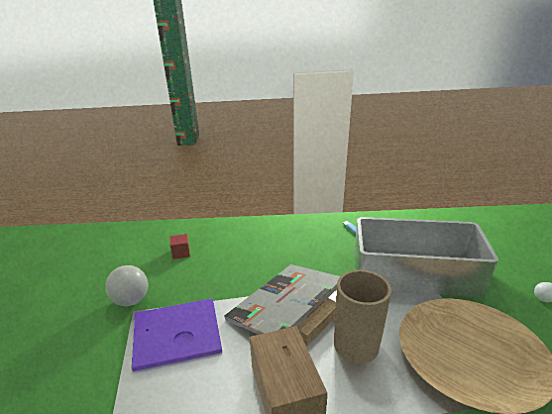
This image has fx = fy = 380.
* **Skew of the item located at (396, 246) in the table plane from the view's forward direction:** 82°
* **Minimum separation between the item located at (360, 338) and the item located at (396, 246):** 9.1 cm
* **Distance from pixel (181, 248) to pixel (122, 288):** 16.4 cm
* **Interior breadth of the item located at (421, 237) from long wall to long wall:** 10.4 cm
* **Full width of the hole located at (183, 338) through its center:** 3.0 cm
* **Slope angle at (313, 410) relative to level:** 90°
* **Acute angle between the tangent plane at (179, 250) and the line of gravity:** 0°
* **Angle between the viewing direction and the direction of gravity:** 61°
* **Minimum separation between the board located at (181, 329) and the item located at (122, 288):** 1.5 cm
